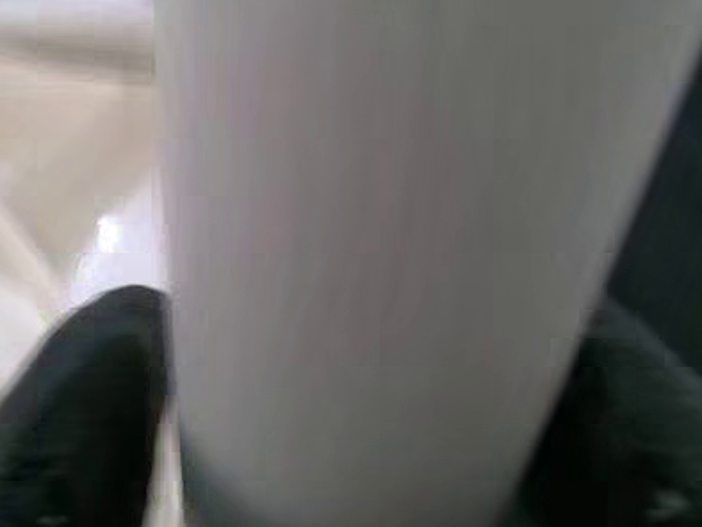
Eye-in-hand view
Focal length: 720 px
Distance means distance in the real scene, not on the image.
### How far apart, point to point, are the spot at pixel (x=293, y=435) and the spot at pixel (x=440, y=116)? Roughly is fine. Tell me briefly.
The distance is about 1 inch.

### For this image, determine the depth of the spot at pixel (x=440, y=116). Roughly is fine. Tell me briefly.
2 inches, roughly.

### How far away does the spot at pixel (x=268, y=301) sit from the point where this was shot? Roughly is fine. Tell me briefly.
Roughly 2 inches from the viewpoint.

